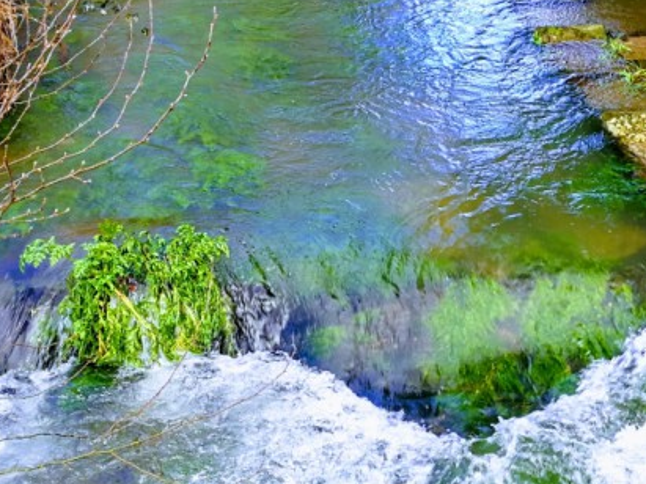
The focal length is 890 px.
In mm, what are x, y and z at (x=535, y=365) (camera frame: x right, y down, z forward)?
(1085, 633, 4442)

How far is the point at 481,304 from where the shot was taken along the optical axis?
4685mm

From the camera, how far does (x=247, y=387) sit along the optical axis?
15.0 feet

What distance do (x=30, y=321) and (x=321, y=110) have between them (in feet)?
8.30

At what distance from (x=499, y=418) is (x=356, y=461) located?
29.3 inches

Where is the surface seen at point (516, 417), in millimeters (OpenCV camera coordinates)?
(957, 872, 4308)

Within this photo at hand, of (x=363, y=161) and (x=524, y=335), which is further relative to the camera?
(x=363, y=161)

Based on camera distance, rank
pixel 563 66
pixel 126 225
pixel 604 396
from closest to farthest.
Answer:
pixel 604 396 < pixel 126 225 < pixel 563 66

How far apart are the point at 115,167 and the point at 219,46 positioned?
1.80 meters

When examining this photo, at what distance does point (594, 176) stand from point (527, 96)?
48.3 inches

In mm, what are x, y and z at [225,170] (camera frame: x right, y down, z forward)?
(-592, -445, 5778)

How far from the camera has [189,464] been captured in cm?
426

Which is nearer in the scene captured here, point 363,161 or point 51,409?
point 51,409

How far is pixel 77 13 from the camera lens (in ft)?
25.6

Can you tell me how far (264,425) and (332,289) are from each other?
848 millimetres

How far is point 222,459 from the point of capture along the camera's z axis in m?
4.27

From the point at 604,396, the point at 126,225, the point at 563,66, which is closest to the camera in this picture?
the point at 604,396

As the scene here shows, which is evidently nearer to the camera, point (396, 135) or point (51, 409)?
point (51, 409)

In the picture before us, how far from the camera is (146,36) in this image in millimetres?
7389

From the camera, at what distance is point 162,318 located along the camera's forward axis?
471 centimetres

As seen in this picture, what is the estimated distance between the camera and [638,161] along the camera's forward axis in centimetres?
547

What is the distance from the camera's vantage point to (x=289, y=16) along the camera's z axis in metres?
7.79

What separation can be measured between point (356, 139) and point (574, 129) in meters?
1.50
